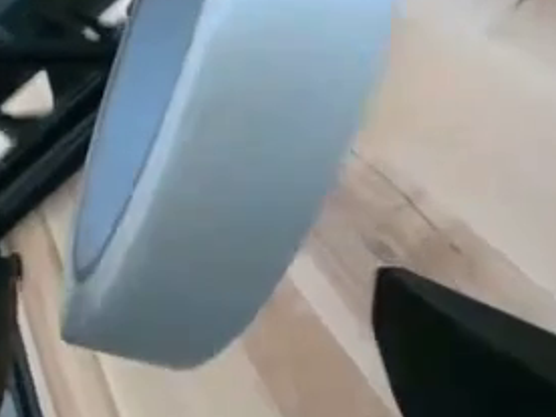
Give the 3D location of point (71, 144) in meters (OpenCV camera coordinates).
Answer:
(-0.178, -0.056, 0.542)

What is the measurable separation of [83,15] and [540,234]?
1.519 feet

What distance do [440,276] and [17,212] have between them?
35.8cm

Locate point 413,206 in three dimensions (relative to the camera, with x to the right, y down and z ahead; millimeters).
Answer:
(71, -2, 379)

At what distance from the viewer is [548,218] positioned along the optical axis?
1.129 feet

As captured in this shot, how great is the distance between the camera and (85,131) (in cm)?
54.0

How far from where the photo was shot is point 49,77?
617 mm

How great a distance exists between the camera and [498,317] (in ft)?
0.308

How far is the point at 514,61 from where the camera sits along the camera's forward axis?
399 mm

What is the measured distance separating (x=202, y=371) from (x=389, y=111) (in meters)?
0.194

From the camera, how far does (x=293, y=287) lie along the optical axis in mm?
387

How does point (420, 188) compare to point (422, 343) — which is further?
point (420, 188)

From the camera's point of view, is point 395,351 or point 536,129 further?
point 536,129

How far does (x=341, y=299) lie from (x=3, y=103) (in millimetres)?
445

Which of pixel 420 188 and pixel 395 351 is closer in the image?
pixel 395 351

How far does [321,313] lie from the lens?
370mm

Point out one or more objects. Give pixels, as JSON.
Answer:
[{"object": "roll", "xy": [244, 71]}]

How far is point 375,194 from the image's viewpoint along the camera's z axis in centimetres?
39.4
